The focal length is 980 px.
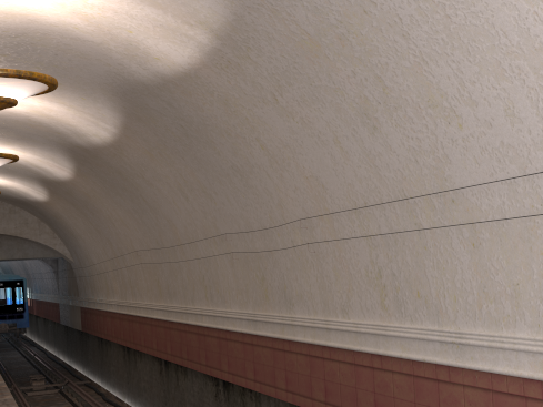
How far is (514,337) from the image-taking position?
5.95 meters

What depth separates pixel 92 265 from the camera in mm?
23729

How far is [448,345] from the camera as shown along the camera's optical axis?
22.4 ft

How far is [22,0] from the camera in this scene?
826 centimetres

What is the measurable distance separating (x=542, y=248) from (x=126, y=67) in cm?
529

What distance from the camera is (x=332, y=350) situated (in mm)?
9068

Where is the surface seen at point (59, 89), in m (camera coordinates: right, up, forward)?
(-2.37, 1.28, 11.49)

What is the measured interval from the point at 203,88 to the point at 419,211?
9.51 ft

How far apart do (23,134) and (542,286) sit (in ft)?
36.0

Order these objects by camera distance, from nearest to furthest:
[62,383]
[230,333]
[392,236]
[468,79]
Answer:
[468,79], [392,236], [230,333], [62,383]

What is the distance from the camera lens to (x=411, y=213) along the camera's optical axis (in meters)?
7.03

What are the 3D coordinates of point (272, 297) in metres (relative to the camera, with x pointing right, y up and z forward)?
(0.01, -1.03, 10.71)

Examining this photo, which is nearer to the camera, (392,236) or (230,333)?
(392,236)

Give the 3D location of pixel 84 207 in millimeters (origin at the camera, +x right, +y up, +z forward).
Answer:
(-3604, -103, 19672)

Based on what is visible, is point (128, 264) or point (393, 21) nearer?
point (393, 21)

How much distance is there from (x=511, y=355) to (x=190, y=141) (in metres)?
5.54

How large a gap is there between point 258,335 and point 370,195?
4.20 metres

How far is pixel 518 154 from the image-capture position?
5487 mm

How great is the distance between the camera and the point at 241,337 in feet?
39.6

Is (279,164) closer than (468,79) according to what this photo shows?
No

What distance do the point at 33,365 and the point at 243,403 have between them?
2353cm

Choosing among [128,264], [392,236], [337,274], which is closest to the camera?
[392,236]

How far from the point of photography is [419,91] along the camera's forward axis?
6096 mm
